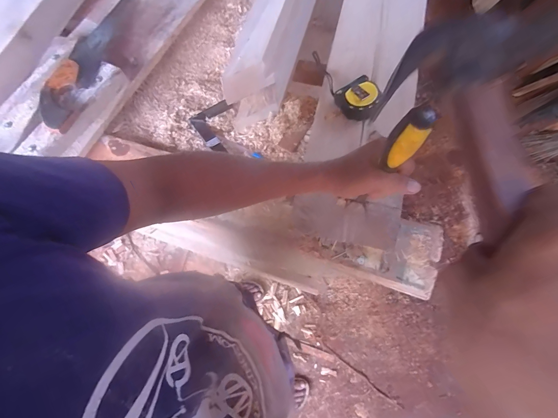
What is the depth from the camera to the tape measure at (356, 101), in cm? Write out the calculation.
Edge pixels: (341, 111), (378, 88)
Actual size parallel to the image plane ≈ 7.8 cm
Size in the image = √((378 - 341)² + (111 - 88)²) = 44 px
Focal length ≈ 300 px
Depth = focal length × actual size / size in the image = 300 × 7.8 / 44 = 53.2 cm
